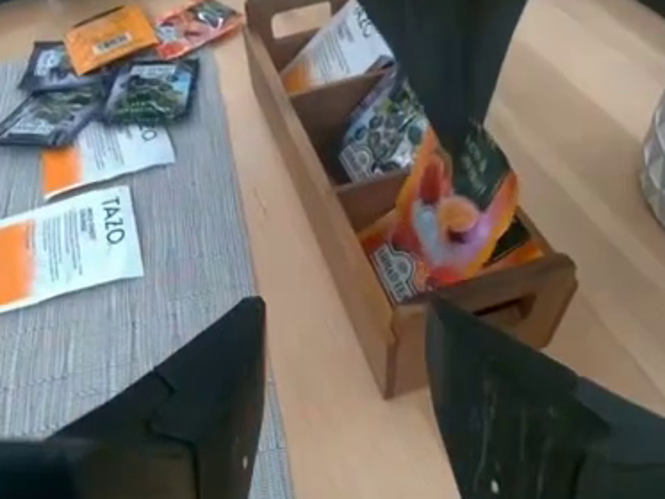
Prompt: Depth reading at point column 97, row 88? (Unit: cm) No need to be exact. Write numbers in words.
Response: Forty-one centimetres

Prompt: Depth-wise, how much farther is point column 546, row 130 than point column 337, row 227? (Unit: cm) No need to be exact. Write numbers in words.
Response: Ten centimetres

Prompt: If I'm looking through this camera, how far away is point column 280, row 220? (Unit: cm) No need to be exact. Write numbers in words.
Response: Thirty-two centimetres

